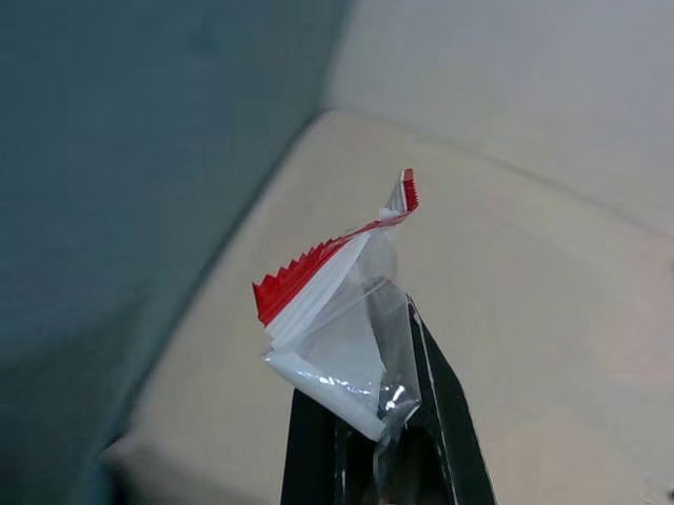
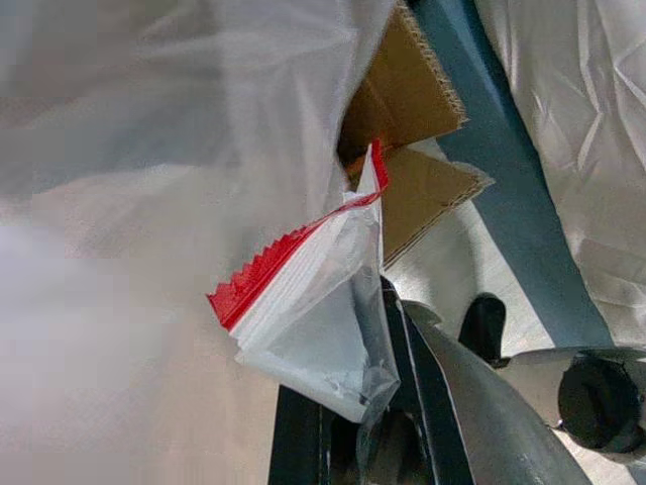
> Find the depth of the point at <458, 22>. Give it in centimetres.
48.1 cm
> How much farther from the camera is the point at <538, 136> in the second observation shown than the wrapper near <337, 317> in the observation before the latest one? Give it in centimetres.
37.9 cm
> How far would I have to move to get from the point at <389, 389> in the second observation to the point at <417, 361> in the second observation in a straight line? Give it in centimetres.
0.7 cm
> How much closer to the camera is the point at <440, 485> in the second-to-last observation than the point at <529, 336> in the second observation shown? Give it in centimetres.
68.0 cm
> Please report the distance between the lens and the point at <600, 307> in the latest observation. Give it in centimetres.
53.1 cm
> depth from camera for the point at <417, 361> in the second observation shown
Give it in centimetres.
6.9 cm
